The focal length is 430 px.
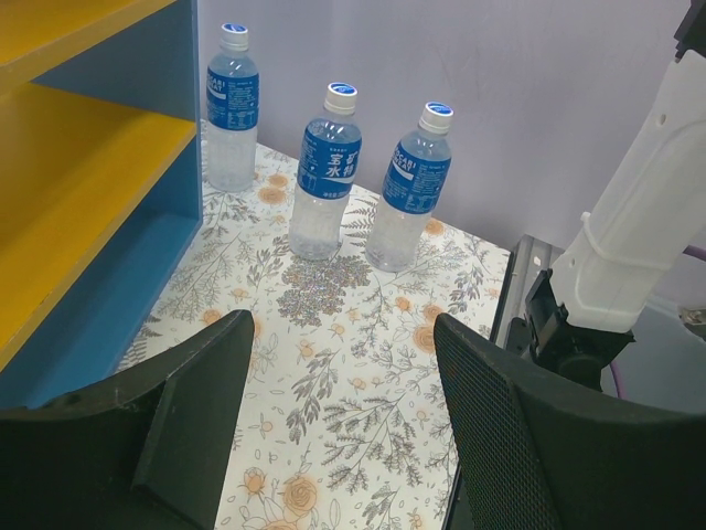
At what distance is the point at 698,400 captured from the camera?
50.6 centimetres

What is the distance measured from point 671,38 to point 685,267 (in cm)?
30.8

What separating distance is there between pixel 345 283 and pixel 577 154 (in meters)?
0.36

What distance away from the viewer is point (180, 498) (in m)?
0.09

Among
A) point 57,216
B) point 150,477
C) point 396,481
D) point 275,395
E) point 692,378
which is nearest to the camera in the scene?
point 150,477

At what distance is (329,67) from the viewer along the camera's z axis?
0.63m

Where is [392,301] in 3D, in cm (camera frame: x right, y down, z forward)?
(5.7, 4.0, 52.1)

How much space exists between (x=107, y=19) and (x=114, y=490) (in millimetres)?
293

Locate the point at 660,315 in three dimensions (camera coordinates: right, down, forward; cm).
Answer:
(44.9, 6.6, 60.8)

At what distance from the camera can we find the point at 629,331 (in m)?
0.35

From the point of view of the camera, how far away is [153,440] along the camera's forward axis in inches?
2.99

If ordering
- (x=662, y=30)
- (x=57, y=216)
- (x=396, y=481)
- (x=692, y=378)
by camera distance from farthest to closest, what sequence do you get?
(x=692, y=378), (x=662, y=30), (x=396, y=481), (x=57, y=216)

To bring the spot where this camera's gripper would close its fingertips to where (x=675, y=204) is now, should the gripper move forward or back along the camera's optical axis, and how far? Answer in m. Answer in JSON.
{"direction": "forward", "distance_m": 0.125}

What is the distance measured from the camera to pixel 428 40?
56.2 cm

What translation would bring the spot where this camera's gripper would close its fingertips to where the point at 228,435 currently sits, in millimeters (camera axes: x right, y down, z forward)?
(-32, 30, -26)

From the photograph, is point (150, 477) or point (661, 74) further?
point (661, 74)

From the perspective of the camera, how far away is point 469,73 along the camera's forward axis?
56.6 cm

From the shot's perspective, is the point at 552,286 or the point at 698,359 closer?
the point at 552,286

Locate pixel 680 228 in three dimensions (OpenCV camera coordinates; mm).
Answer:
(225, -27, 286)

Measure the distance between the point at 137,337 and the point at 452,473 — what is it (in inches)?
12.70

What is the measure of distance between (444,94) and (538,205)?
21.5 centimetres

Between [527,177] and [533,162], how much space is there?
2.3 cm

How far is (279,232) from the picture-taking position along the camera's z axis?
57.0 cm

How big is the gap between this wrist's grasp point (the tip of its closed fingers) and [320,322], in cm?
33.1

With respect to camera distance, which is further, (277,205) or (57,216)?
(277,205)

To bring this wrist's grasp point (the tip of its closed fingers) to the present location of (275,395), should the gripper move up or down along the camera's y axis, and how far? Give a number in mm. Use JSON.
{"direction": "down", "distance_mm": 101}

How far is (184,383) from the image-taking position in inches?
3.54
